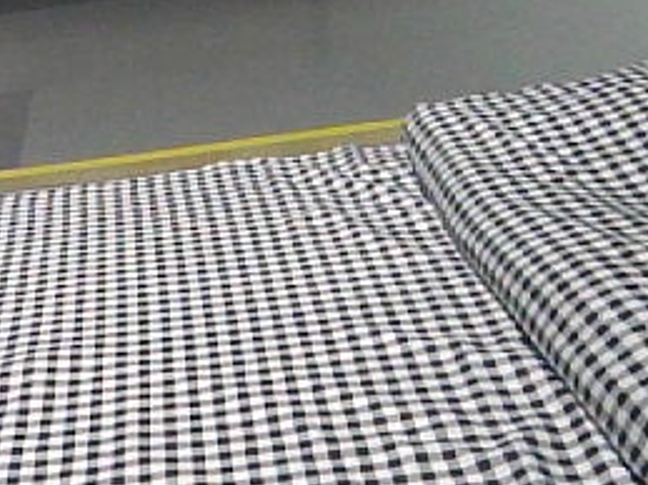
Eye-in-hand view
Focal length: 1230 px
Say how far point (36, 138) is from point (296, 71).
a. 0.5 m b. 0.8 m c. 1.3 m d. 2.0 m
b.
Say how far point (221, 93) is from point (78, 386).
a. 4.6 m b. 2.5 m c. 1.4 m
b.
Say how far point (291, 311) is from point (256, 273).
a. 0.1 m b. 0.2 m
a.
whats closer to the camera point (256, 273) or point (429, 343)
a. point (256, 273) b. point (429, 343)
b.
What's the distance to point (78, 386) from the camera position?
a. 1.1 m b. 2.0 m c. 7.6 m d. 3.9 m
a.
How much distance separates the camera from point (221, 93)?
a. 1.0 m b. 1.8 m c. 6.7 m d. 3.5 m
d.
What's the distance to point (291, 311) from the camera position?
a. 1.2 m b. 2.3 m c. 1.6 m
a.
